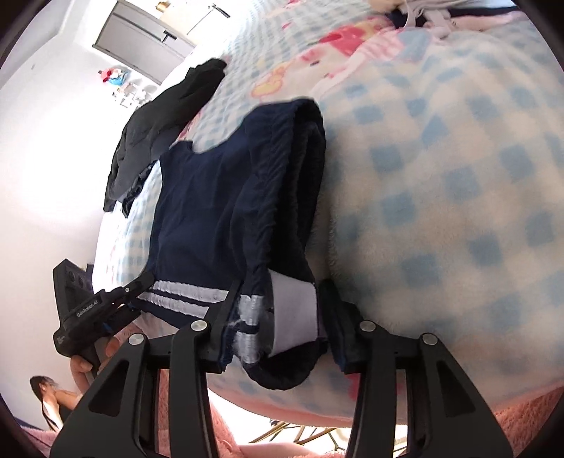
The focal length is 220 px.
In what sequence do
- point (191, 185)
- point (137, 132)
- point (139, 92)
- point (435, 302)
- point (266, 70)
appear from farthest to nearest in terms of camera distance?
point (139, 92) > point (137, 132) > point (266, 70) > point (191, 185) > point (435, 302)

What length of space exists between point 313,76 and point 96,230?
2.200 metres

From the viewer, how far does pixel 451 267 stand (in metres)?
0.060

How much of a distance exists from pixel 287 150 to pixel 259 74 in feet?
0.754

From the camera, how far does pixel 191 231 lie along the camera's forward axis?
0.166 metres

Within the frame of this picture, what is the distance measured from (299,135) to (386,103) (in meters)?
0.052

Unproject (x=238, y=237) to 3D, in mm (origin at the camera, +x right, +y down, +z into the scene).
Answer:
(-20, 3, 105)

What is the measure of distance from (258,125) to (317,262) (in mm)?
76

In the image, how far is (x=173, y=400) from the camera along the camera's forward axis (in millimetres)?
39

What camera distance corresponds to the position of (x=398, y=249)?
76mm

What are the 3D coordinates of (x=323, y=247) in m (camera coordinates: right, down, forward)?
(0.020, 0.007, 0.099)

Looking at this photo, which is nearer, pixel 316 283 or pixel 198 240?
pixel 316 283

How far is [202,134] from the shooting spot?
25.6 cm

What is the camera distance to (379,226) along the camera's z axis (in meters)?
0.083

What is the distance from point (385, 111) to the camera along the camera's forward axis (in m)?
0.090

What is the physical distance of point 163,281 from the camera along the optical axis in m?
0.188

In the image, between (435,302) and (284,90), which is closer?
(435,302)

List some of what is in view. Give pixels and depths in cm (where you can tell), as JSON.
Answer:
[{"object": "white wall", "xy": [53, 158]}, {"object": "navy shorts", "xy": [212, 197], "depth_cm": 16.2}, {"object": "grey cabinet", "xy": [141, 43]}, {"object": "dark garment", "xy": [158, 123], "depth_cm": 36.8}, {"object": "fleecy blanket", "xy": [440, 197], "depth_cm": 6.6}]
